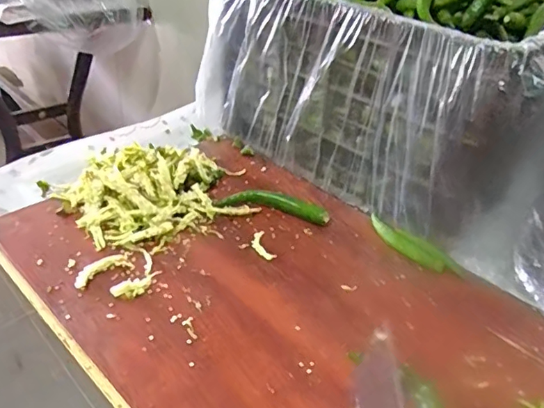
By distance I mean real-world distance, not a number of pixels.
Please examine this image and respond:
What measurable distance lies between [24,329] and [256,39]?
103.9 cm

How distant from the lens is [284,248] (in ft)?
2.018

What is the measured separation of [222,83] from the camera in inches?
30.98

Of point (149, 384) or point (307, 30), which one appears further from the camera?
point (307, 30)

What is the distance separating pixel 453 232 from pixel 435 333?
0.486ft

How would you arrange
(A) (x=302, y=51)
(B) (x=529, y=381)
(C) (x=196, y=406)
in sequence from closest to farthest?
(C) (x=196, y=406) < (B) (x=529, y=381) < (A) (x=302, y=51)

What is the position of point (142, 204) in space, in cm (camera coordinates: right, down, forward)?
(-16.2, 0.0, 62.6)

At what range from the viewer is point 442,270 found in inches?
23.63

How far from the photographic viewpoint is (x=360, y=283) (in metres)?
0.577

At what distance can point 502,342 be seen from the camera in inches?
20.15

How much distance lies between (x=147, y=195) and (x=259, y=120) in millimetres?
229

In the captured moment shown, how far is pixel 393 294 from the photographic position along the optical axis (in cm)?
56.5

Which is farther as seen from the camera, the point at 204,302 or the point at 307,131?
the point at 307,131

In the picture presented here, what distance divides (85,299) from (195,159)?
272mm

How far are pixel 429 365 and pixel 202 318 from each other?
23.0cm

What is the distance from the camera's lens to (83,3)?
4.241 feet

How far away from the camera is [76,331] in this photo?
0.490 meters

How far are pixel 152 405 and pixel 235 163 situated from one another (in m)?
0.420

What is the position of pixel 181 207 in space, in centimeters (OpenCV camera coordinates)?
(-11.7, 0.4, 65.1)

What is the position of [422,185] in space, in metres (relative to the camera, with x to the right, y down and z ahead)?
(0.181, -0.022, 0.602)

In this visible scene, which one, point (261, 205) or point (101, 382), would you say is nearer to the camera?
point (101, 382)

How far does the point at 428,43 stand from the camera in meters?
0.526

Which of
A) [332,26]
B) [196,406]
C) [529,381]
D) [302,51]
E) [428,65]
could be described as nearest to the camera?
[196,406]
